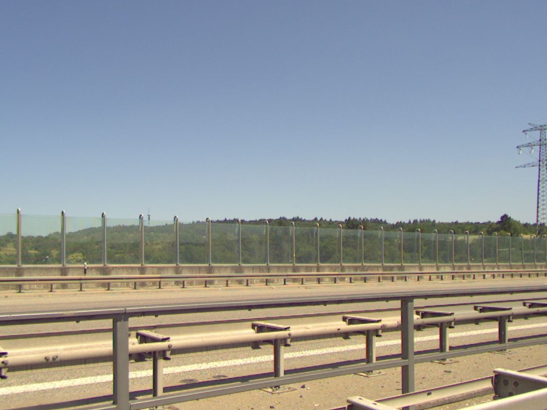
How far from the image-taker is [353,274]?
33.8 meters

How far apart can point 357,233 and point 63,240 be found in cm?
1973

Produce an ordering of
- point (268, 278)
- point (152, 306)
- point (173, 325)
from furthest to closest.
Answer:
point (268, 278)
point (152, 306)
point (173, 325)

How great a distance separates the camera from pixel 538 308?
837 cm

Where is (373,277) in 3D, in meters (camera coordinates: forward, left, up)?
(33.59, -6.38, -4.58)

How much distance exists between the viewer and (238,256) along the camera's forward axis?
28204 millimetres

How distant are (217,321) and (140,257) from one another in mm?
14789

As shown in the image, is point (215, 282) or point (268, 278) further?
point (268, 278)

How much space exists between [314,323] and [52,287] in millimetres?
18338

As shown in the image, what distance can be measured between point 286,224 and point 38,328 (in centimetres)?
2256

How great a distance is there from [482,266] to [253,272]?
21996 millimetres

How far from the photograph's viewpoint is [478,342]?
26.0ft

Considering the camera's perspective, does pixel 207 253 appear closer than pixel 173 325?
No

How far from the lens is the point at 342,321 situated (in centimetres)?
550

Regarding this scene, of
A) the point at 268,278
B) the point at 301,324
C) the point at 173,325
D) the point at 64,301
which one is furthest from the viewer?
the point at 268,278

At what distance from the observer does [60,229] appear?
21937mm

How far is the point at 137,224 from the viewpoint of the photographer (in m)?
24.4

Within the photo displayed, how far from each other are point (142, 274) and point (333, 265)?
45.8 ft

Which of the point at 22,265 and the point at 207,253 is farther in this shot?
the point at 207,253

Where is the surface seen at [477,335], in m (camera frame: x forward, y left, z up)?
(8.67, -3.29, -2.07)

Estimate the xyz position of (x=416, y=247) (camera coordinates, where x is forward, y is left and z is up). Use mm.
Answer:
(38255, -10278, -3058)

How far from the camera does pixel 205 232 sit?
26.8 meters

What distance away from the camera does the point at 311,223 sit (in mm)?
32290
